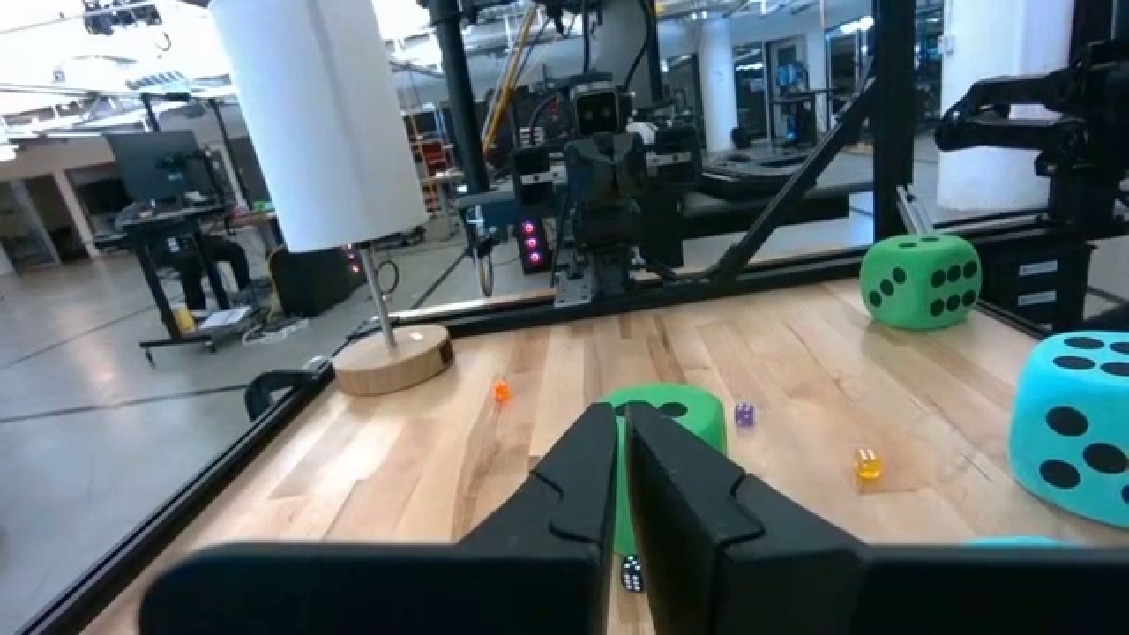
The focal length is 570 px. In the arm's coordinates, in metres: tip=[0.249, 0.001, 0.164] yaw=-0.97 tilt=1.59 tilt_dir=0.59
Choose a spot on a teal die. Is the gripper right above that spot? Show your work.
Teal die: pixel (1068, 448)
Where the gripper would land: below the image
Gap right in the image ≈ 0.230 m
Gap up in the image ≈ 0.164 m
Image right, in the arm's axes = (cos(yaw), sin(yaw)) = (cos(-0.97), sin(-0.97)) = (0.565, -0.825)
Image up, in the arm's axes = (-sin(yaw), cos(yaw)) = (0.825, 0.565)
Move = gap right * image right + gap up * image up = 0.230 * (0.565, -0.825) + 0.164 * (0.825, 0.565) = (0.265, -0.097) m
Goal = tip + move = (0.249, 0.001) + (0.265, -0.097) = (0.514, -0.096) m
Length of the move = sqrt(0.265^2 + (-0.097)^2) = 0.282 m
Lined up (within 0.02 m)? 0.282 >= 0.02, so no
